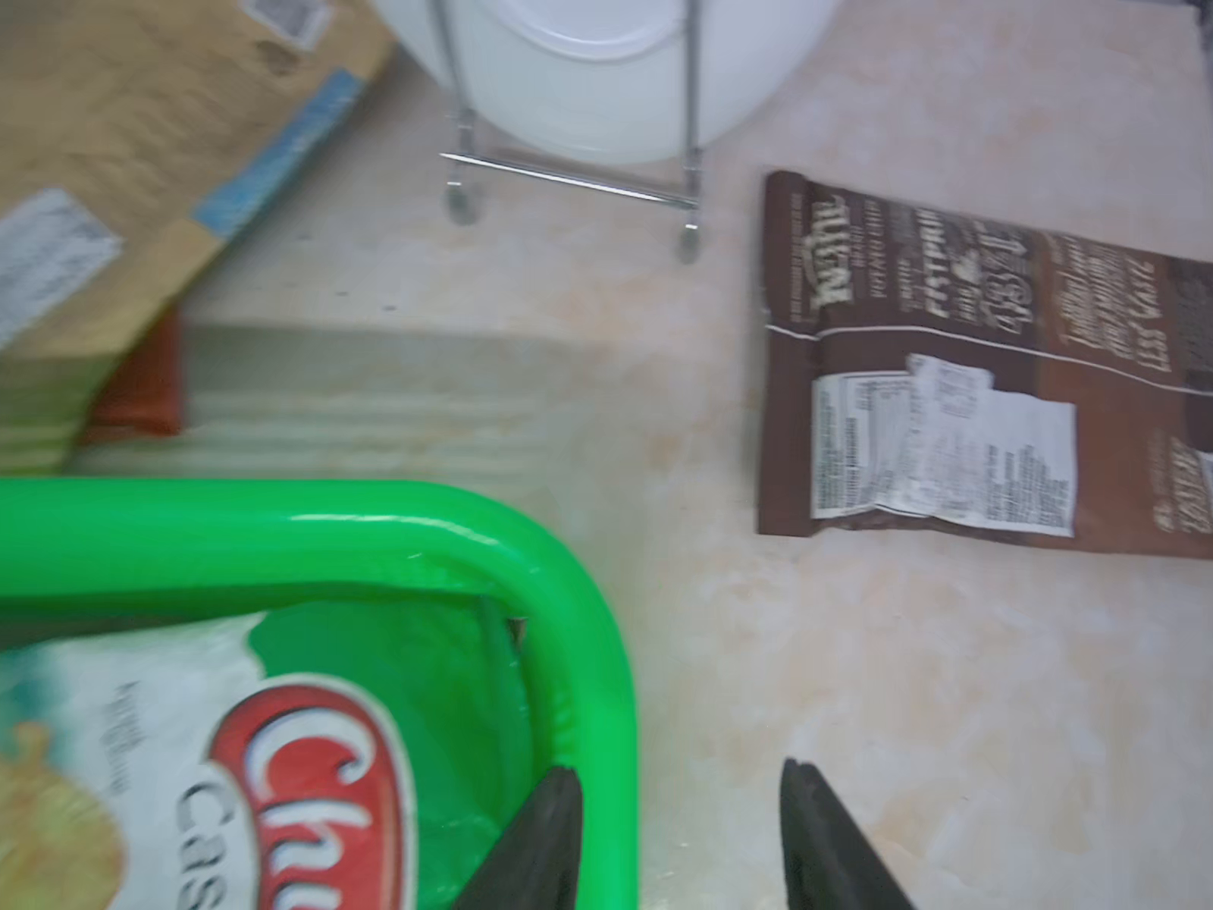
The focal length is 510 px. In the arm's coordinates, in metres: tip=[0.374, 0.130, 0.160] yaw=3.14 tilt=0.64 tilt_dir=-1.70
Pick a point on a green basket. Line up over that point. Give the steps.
Green basket: pixel (442, 541)
Spot straight below the gripper: (656, 658)
Error right in the image ~ -0.065 m
Error up in the image ~ 0.044 m
Image right, in the arm's axes = (cos(yaw), sin(yaw)) = (cos(3.14), sin(3.14)) = (-1.000, 0.002)
Image up, in the arm's axes = (-sin(yaw), cos(yaw)) = (-0.002, -1.000)
Move = error right * image right + error up * image up = -0.065 * (-1.000, 0.002) + 0.044 * (-0.002, -1.000) = (0.065, -0.044) m
Goal = tip + move = (0.374, 0.130) + (0.065, -0.044) = (0.439, 0.086) m
Length of the move = sqrt(0.065**2 + (-0.044)**2) = 0.078 m
Lined up before moving (within 0.02 m)? 0.078 >= 0.02, so no
